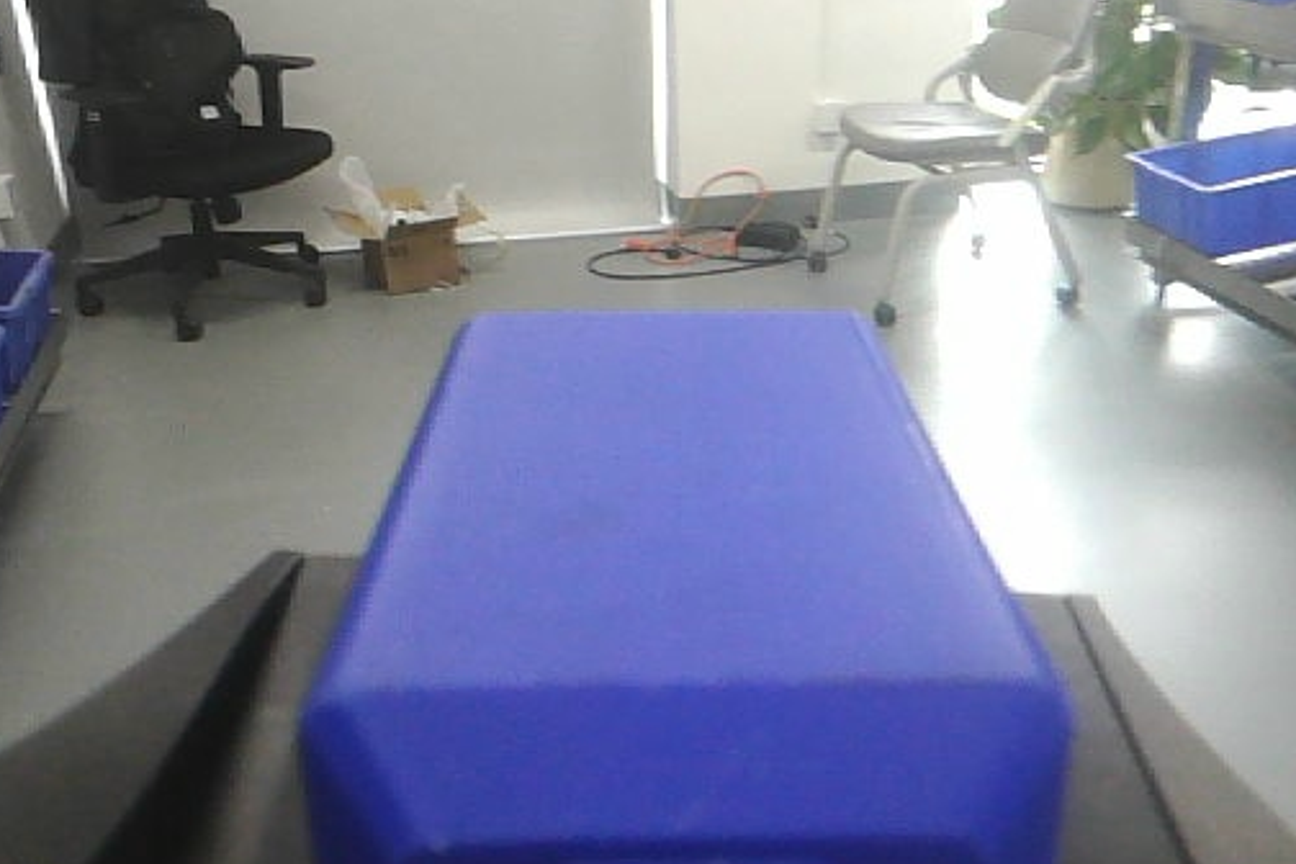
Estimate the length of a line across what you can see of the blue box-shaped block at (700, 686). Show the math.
Actual size ≈ 4.2 cm
Edges: (315, 686), (1060, 686)
Size in pixels = 1060 - 315 = 745 px
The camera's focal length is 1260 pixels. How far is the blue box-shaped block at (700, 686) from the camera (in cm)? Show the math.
Depth = focal length × actual size / size in pixels = 1260 × 4.2 / 745 = 7.1 cm
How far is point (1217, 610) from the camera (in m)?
1.899
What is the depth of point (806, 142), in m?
3.592
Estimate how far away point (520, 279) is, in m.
3.304
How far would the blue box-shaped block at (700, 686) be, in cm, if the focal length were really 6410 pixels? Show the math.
Depth = focal length × actual size / size in pixels = 6410 × 4.2 / 745 = 36.1 cm
